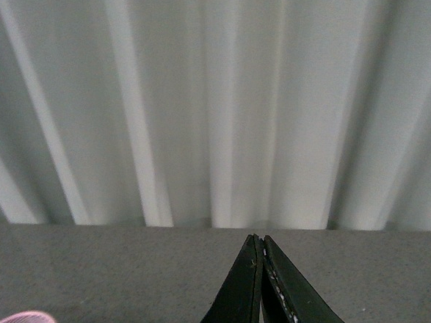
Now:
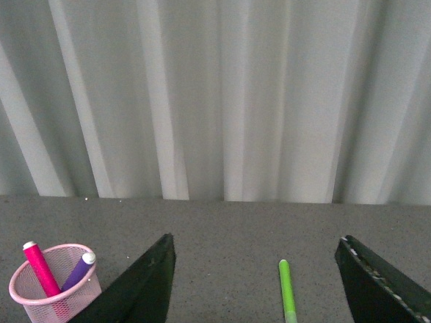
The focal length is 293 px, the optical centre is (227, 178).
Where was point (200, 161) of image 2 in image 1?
[185, 184]
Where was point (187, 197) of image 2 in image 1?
[171, 224]
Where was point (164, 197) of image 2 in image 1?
[146, 223]
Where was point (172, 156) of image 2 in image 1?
[153, 183]
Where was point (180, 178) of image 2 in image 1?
[162, 205]
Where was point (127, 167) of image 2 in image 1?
[104, 192]
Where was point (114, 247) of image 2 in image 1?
[89, 291]
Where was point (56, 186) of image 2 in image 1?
[25, 210]
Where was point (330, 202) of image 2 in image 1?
[325, 228]
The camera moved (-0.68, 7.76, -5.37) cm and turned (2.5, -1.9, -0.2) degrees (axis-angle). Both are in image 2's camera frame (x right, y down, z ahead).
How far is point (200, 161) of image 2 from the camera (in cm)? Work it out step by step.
Match in image 1: (185, 184)
Lens distortion: small
Corrected for the turn = (185, 184) rotated by (-2.5, 1.9, 0.2) degrees = (195, 197)
Disparity in y = 197 − 161 = 36 px
Pixels from centre = 197 − 178 = 19 px
Depth = (focal length × move down − pixels from centre × move ahead) / disparity = (293 × 7.76 − 19 × (-5.37)) / 36 = (2273.68 − (-102.03)) / 36 = 2375.71 / 36 = 66.0 cm
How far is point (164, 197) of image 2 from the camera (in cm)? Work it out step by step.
Match in image 1: (146, 223)
Lens distortion: small
Corrected for the turn = (146, 223) rotated by (-2.5, 1.9, 0.2) degrees = (156, 235)
Disparity in y = 235 − 197 = 38 px
Pixels from centre = 235 − 178 = 57 px
Depth = (focal length × move down − pixels from centre × move ahead) / disparity = (293 × 7.76 − 57 × (-5.37)) / 38 = (2273.68 − (-306.09)) / 38 = 2579.77 / 38 = 67.9 cm
